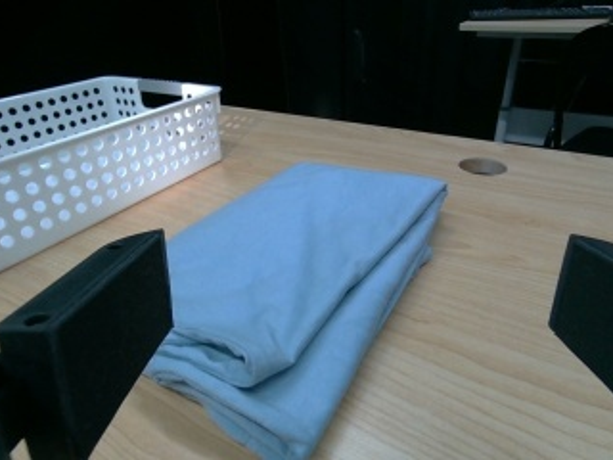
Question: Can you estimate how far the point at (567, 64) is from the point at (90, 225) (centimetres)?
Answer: ~113.1 centimetres

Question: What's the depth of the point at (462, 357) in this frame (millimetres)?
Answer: The camera is 224 millimetres from the point at (462, 357).

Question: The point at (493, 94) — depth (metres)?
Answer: It's roughly 1.667 metres from the lens.

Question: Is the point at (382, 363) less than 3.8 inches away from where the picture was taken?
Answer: no

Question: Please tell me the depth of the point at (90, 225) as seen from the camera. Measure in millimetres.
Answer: Somewhere near 373 millimetres.

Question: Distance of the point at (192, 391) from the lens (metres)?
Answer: I'd estimate 0.198 metres.

